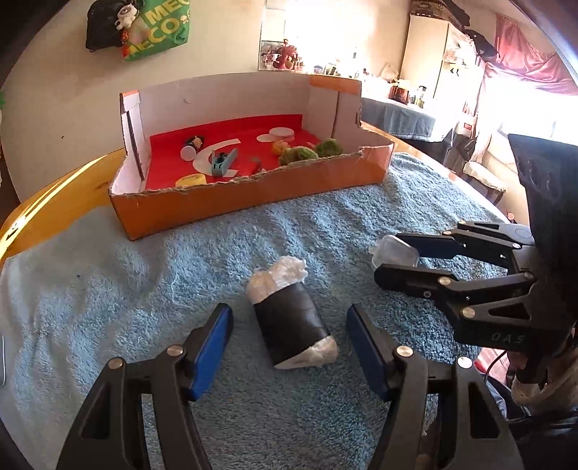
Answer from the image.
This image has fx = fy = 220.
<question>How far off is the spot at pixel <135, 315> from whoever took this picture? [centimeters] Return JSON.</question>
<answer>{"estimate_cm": 10.7}</answer>
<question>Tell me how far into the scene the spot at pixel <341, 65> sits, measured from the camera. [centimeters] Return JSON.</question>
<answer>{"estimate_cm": 100.2}</answer>
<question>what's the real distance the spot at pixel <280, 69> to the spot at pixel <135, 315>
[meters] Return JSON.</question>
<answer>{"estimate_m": 1.477}</answer>
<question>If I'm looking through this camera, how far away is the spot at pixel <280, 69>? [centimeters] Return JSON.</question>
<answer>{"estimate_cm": 102.4}</answer>
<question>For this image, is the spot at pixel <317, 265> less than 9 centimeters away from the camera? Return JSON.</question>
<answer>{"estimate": false}</answer>
